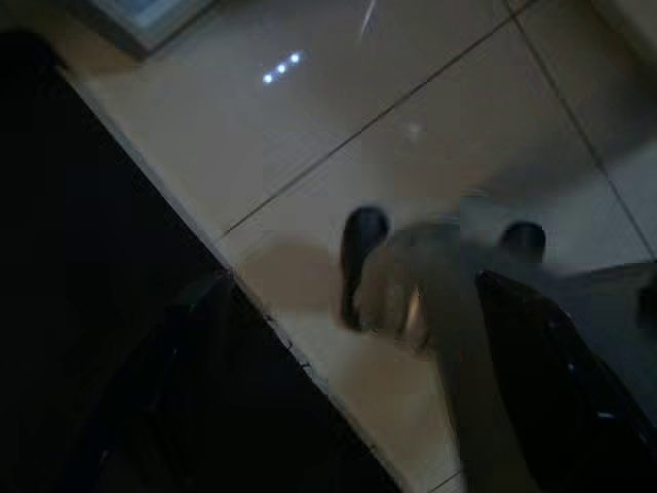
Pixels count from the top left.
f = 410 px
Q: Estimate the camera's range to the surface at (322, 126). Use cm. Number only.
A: 59.0
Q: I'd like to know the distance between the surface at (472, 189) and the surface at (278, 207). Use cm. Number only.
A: 28.8
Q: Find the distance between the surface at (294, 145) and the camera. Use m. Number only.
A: 0.592
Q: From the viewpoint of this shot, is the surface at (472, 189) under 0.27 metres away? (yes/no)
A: no
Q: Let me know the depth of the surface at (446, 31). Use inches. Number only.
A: 22.8
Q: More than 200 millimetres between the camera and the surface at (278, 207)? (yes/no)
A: yes
